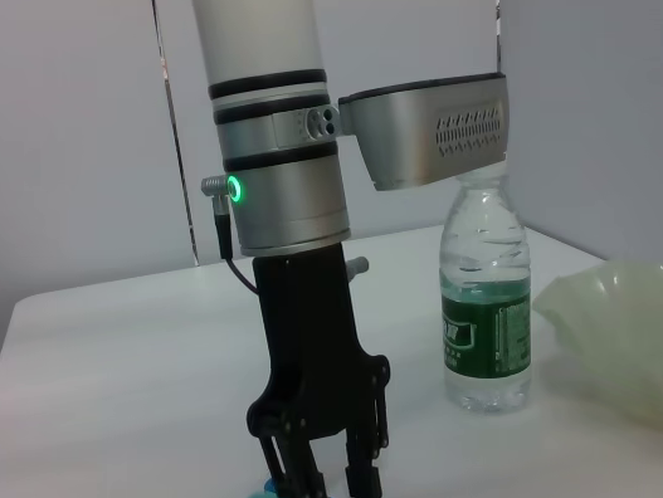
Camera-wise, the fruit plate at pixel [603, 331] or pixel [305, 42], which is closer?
pixel [305, 42]
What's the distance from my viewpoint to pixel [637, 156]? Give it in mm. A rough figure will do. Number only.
731
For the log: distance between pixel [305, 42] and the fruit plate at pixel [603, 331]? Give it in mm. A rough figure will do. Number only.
360
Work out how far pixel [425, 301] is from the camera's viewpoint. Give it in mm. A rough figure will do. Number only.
736
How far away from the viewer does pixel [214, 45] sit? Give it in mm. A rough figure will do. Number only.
344
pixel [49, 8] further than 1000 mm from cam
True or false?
False
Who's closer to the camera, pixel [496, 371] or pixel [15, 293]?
pixel [496, 371]
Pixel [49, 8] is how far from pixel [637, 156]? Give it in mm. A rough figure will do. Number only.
613
